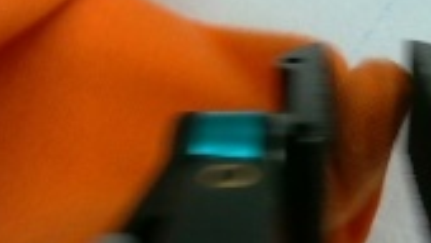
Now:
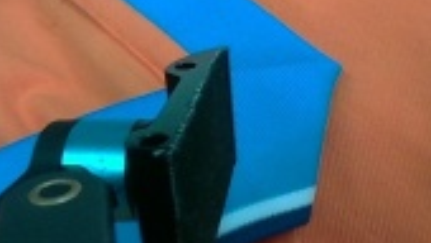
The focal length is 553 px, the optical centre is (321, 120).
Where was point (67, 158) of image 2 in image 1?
on the gripper
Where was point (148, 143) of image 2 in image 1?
on the gripper
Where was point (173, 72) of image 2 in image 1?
on the gripper
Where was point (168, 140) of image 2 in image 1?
on the gripper
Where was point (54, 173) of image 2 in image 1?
on the gripper
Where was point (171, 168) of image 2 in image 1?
on the gripper
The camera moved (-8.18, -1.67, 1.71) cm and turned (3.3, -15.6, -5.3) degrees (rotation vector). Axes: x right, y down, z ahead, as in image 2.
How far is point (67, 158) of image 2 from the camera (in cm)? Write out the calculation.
In image 1: it moves with the camera, so can't triangulate
Depth by eye ≈ 8.0 cm
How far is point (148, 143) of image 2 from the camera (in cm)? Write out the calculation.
In image 1: it moves with the camera, so can't triangulate
Depth by eye ≈ 7.6 cm
